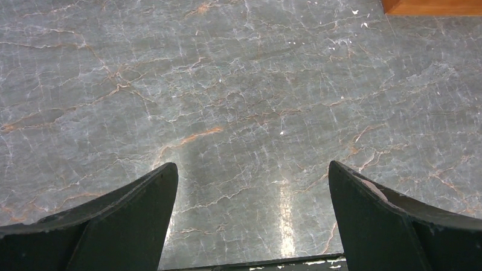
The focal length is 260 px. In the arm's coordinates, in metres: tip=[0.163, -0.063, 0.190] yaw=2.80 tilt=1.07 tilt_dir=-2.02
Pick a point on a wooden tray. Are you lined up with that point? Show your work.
Wooden tray: pixel (404, 2)
Where the gripper would land, going straight down: (226, 175)
Gap right in the image ≈ 0.259 m
Gap up in the image ≈ 0.250 m
Image right, in the arm's axes = (cos(yaw), sin(yaw)) = (cos(2.80), sin(2.80)) = (-0.942, 0.335)
Image up, in the arm's axes = (-sin(yaw), cos(yaw)) = (-0.335, -0.942)
Move = gap right · image right + gap up · image up = 0.259 · (-0.942, 0.335) + 0.250 · (-0.335, -0.942) = (-0.328, -0.149) m
Goal = tip + move = (0.163, -0.063) + (-0.328, -0.149) = (-0.165, -0.212) m
Distance to move = √((-0.328)² + (-0.149)²) = 0.360 m
Lined up (within 0.02 m)? 0.360 ≥ 0.02, so no
